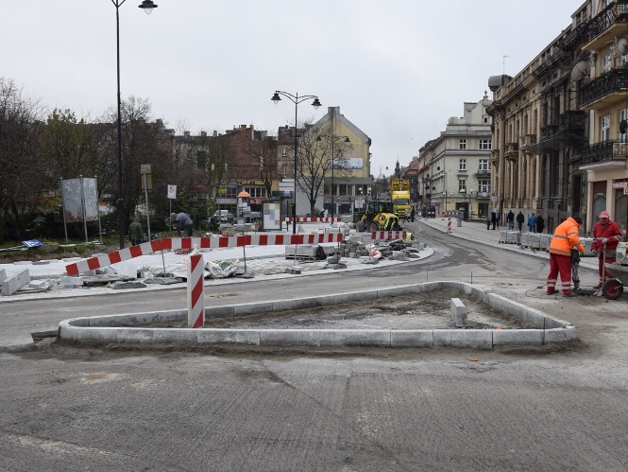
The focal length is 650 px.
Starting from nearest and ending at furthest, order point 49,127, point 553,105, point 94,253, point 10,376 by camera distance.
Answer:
point 10,376 → point 94,253 → point 49,127 → point 553,105

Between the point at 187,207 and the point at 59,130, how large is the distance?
893 centimetres

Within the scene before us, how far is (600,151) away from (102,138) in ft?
96.9

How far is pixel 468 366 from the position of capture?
7206 millimetres

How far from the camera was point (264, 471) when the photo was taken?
433cm

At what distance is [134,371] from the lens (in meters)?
6.94

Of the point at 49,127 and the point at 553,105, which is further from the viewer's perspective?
the point at 553,105

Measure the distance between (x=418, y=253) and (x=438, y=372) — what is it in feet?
66.4

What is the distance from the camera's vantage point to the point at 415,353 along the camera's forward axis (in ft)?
25.6

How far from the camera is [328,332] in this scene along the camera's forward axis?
8.12m

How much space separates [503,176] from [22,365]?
6014 centimetres

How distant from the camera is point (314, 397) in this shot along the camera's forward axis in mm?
5999

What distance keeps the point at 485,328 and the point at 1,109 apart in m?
23.7

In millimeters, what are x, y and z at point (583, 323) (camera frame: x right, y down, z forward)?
(4094, 1325, 9990)

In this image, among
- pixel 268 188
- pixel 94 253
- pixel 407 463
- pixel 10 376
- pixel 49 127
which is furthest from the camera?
pixel 268 188

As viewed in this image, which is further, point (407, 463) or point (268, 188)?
point (268, 188)

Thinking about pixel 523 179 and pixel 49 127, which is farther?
pixel 523 179

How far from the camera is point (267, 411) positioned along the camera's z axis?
557 cm

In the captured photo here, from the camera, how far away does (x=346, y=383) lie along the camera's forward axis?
6476 mm

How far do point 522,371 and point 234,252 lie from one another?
2025 cm

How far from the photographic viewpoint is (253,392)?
617 centimetres

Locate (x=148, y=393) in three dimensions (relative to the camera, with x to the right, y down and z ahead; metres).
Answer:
(-1.56, 1.49, 6.09)

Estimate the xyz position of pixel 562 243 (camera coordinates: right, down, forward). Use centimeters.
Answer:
(475, 15, 1259)
